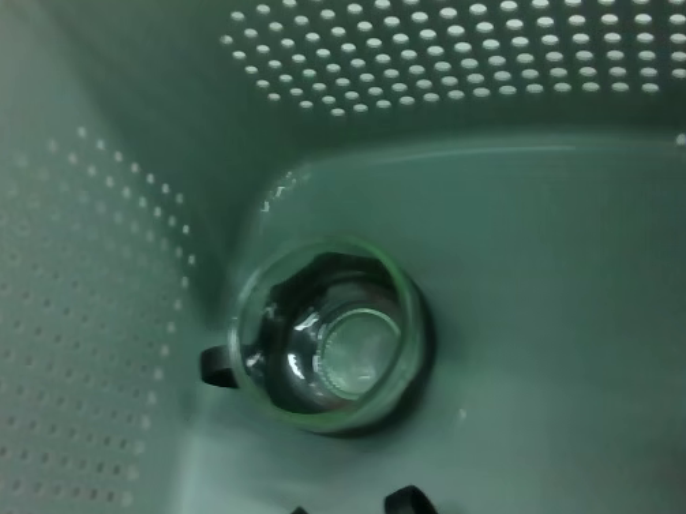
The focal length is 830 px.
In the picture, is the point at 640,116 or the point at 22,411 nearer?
the point at 22,411

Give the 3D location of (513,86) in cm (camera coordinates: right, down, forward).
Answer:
(6.3, -6.3, 31.4)

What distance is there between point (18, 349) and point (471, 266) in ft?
0.57

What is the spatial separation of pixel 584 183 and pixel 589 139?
1.8 cm

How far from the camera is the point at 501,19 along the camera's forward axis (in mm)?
282

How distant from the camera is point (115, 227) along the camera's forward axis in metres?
0.31

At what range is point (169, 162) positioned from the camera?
1.091ft

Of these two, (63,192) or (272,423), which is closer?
(63,192)

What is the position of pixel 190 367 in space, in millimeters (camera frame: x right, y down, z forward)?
(-66, 48, 354)

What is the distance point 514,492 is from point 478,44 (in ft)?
0.52

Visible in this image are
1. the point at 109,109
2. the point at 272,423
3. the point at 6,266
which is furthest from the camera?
the point at 272,423

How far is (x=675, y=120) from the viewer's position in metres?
0.31

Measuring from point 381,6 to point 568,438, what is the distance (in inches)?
6.48

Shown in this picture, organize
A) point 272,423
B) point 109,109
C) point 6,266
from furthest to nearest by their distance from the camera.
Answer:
point 272,423
point 109,109
point 6,266

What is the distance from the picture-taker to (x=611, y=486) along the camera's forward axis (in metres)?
0.29

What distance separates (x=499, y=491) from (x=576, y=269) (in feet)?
0.29

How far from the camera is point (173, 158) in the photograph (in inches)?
13.13

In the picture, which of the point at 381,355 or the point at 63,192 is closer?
the point at 63,192

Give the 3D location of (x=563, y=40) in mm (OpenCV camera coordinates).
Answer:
(74, -73, 287)

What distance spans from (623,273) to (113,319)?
0.19 metres

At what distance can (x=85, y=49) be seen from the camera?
0.28 metres

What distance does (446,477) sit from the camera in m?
0.31

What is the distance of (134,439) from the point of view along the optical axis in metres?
0.32
